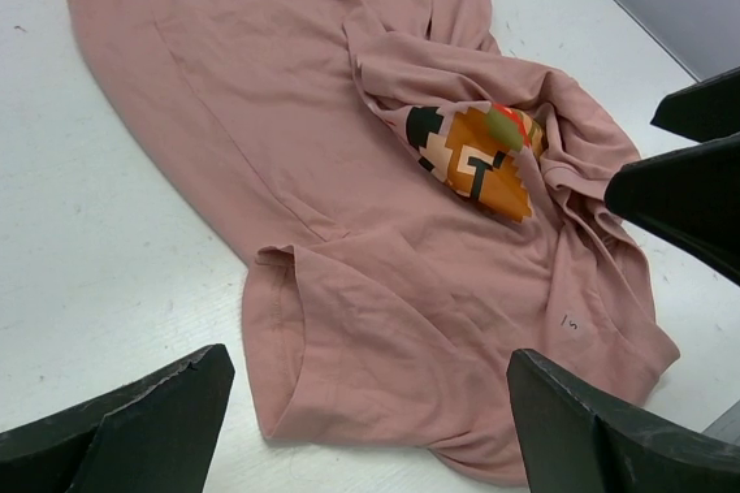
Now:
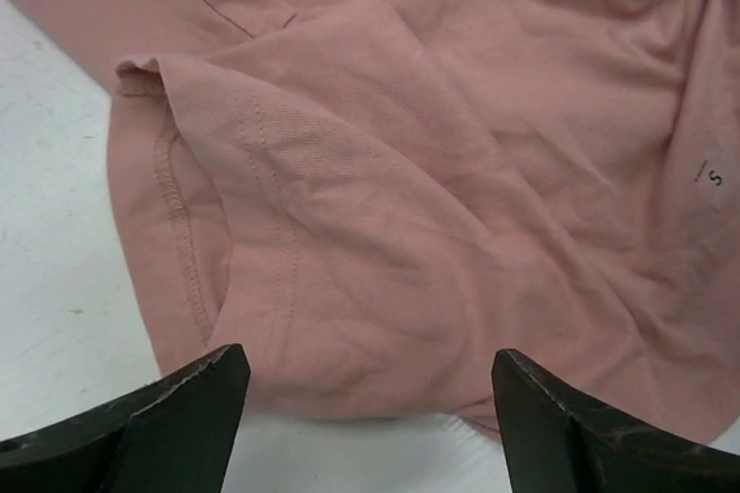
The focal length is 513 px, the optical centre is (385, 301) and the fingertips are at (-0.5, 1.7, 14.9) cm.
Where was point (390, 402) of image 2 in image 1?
[396, 433]
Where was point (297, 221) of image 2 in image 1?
[346, 331]
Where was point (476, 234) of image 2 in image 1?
[443, 343]
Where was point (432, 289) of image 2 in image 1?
[419, 371]
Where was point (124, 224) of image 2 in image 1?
[246, 329]
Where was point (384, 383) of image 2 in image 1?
[392, 422]
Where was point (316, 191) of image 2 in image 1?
[360, 314]
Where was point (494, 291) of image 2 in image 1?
[453, 374]
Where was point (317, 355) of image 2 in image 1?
[353, 405]
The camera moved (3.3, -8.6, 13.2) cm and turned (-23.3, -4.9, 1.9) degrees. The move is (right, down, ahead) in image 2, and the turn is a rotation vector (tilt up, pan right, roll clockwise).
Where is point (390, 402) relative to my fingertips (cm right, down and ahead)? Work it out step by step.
In image 1: (396, 433)
Lens distortion: small
Without the rotation = (396, 433) rotated by (23.3, 4.9, -1.9) degrees = (441, 220)
Shift in y = 220 - 402 = -182 px
Pixels from centre = 220 - 301 = -81 px
Depth = (focal length * move down - pixels from centre * move ahead) / shift = (513 * (-8.6) - (-81) * 13.2) / (-182) = (-4411.8 - (-1069.2)) / (-182) = -3342.6 / (-182) = 18.4 cm
Right of the camera = (x - centre x) * depth / focal length = (390 - 385) * 18.4 / 513 = 0.2 cm
Down from the camera = (y - centre y) * depth / focal length = (402 - 301) * 18.4 / 513 = 3.6 cm
From the fingertips = (right, down, depth) - fingertips = (0.2, 3.6, 18.4) - (-0.5, 1.7, 14.9) = (0.7, 1.9, 3.5) cm
If I closed now, would that point be between the fingertips? no
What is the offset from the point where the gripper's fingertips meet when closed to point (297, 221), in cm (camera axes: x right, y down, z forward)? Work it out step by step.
In image 1: (346, 331)
Lens distortion: small
Without the rotation = (346, 331) rotated by (23.3, 4.9, -1.9) degrees = (387, 116)
Shift in y = 116 - 221 = -105 px
Pixels from centre = 116 - 301 = -185 px
Depth = (focal length * move down - pixels from centre * move ahead) / shift = (513 * (-8.6) - (-185) * 13.2) / (-105) = (-4411.8 - (-2442)) / (-105) = -1969.8 / (-105) = 18.8 cm
Right of the camera = (x - centre x) * depth / focal length = (297 - 385) * 18.8 / 513 = -3.2 cm
Down from the camera = (y - centre y) * depth / focal length = (221 - 301) * 18.8 / 513 = -2.9 cm
From the fingertips = (right, down, depth) - fingertips = (-3.2, -2.9, 18.8) - (-0.5, 1.7, 14.9) = (-2.7, -4.6, 3.9) cm
If I closed now, would that point be between the fingertips? no
